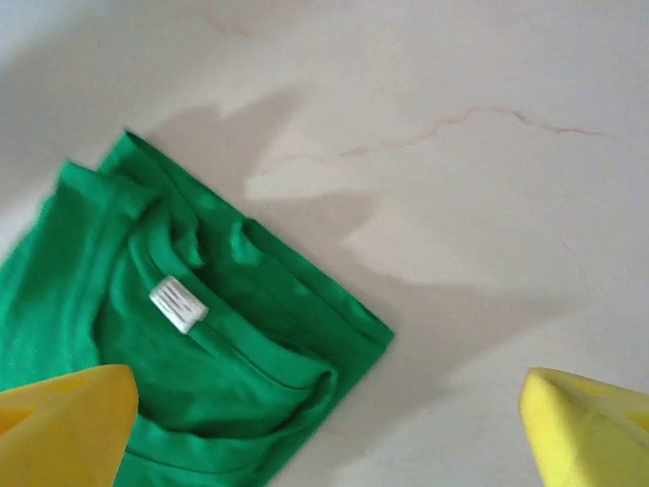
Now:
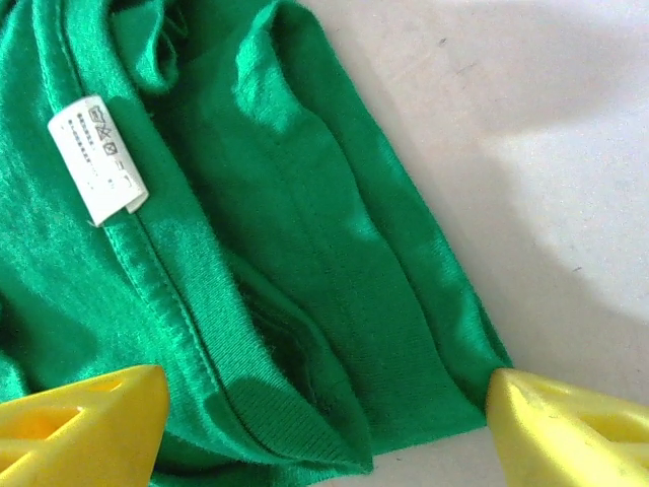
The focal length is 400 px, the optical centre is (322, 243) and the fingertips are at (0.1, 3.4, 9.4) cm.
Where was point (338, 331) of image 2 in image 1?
[306, 339]
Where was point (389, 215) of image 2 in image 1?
[310, 281]
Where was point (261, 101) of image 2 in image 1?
[245, 256]
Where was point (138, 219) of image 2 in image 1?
[204, 323]
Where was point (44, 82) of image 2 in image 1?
[142, 280]
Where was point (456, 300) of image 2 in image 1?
[348, 303]
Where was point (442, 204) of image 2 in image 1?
[330, 270]
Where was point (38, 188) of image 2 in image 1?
[149, 328]
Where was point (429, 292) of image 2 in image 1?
[337, 305]
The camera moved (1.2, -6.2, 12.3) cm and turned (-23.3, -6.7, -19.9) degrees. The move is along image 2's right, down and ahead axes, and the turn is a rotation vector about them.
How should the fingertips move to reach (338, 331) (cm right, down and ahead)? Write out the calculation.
Same point in image 1: (306, 339)
Lens distortion: small
Corrected for the turn = (306, 339) rotated by (23.3, 6.7, 19.9) degrees = (349, 174)
Disparity in y = 174 - 331 = -157 px
Pixels from centre = 174 - 243 = -69 px
Depth = (focal length × move down - pixels from centre × move ahead) / disparity = (400 × (-6.2) - (-69) × 12.3) / (-157) = (-2480 - (-848.7)) / (-157) = -1631.3 / (-157) = 10.4 cm
Right of the camera = (x - centre x) × depth / focal length = (338 - 322) × 10.4 / 400 = 0.4 cm
Down from the camera = (y - centre y) × depth / focal length = (331 - 243) × 10.4 / 400 = 2.3 cm
Offset = (right, down, depth) - fingertips = (0.4, 2.3, 10.4) - (0.1, 3.4, 9.4) = (0.3, -1.1, 1.0) cm
Between the fingers? maybe
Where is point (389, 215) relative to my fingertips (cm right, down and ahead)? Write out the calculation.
Same point in image 1: (310, 281)
Lens distortion: small
Corrected for the turn = (310, 281) rotated by (23.3, 6.7, 19.9) degrees = (374, 119)
Disparity in y = 119 - 215 = -96 px
Pixels from centre = 119 - 243 = -124 px
Depth = (focal length × move down - pixels from centre × move ahead) / disparity = (400 × (-6.2) - (-124) × 12.3) / (-96) = (-2480 - (-1525.2)) / (-96) = -954.8 / (-96) = 9.9 cm
Right of the camera = (x - centre x) × depth / focal length = (389 - 322) × 9.9 / 400 = 1.7 cm
Down from the camera = (y - centre y) × depth / focal length = (215 - 243) × 9.9 / 400 = -0.7 cm
Offset = (right, down, depth) - fingertips = (1.7, -0.7, 9.9) - (0.1, 3.4, 9.4) = (1.6, -4.1, 0.5) cm
Between the fingers? no
